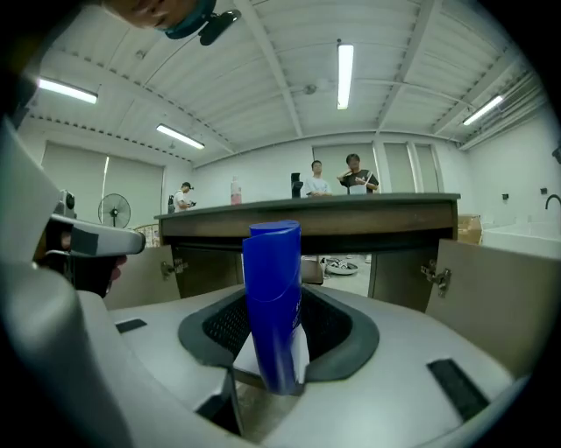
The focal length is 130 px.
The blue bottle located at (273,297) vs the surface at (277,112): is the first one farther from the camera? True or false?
false
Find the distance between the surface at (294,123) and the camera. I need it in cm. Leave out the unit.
237
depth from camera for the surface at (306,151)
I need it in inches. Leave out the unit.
118
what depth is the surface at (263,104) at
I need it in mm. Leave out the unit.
1944
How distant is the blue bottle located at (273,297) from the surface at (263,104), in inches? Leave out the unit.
114
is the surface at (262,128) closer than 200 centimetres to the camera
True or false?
false
